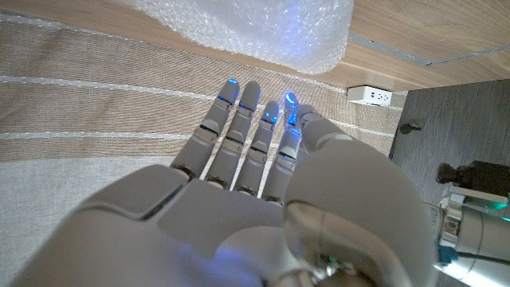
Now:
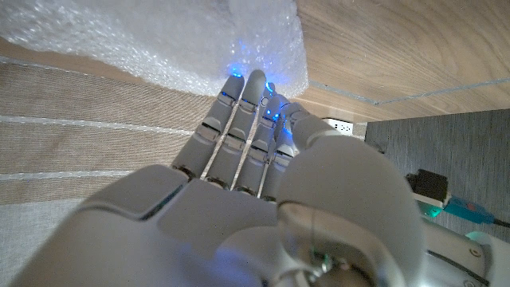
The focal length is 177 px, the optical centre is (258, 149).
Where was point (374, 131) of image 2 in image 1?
[415, 102]
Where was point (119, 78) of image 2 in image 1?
[156, 42]
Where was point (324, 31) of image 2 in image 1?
out of view
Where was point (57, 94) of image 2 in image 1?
[104, 59]
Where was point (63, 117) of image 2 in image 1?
[110, 81]
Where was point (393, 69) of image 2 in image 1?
[464, 14]
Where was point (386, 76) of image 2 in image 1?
[452, 24]
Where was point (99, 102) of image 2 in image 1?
[139, 67]
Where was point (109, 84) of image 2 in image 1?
[147, 49]
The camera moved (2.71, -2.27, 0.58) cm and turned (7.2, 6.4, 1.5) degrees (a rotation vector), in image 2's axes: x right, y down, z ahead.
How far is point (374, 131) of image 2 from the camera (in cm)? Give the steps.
In image 1: (415, 102)
Lens distortion: small
With the camera's turn undone = (415, 102) rotated by (-7.2, -6.4, -1.5) degrees = (379, 125)
Shift in y = 125 - 131 = -6 px, too small to triangulate
Estimated depth ≈ 174.7 cm
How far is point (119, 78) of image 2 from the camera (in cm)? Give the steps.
In image 1: (156, 42)
Lens distortion: small, but non-square pixels can throw off triangulation
Estimated depth ≈ 40.2 cm
